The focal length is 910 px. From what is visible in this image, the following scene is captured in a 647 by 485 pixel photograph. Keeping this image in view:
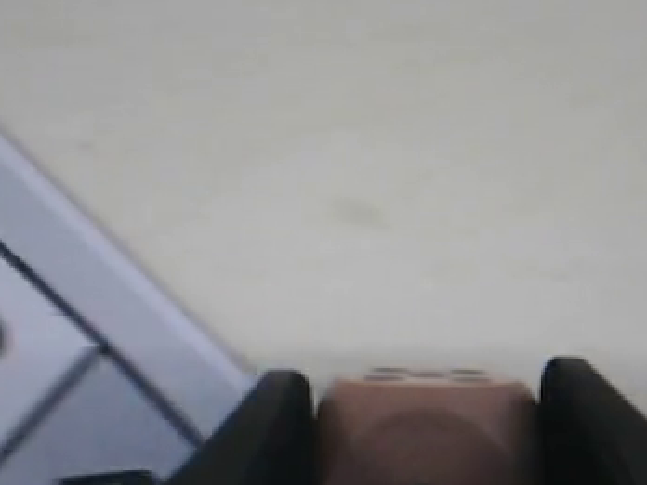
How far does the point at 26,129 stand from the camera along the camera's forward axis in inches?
8.06

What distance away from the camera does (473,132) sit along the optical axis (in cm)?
20.0

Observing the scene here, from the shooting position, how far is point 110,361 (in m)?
0.198

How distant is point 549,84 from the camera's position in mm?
201

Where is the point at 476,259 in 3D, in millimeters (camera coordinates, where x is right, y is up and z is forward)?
(33, -4, 197)

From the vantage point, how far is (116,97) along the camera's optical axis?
205mm

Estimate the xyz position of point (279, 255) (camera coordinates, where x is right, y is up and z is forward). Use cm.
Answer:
(-0.9, -0.3, 19.9)

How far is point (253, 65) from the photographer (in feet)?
0.670

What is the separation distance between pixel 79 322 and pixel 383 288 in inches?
2.56

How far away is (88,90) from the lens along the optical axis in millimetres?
205

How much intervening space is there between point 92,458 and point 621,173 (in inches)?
5.05

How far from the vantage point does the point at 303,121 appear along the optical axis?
20.2 centimetres

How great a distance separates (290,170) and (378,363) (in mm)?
46

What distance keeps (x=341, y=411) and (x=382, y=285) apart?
0.091 metres

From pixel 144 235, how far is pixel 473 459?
0.126 m

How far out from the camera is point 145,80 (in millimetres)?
205

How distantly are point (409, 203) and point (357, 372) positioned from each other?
3.8 centimetres

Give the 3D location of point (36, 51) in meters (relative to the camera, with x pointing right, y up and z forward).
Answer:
(-0.063, 0.042, 0.206)
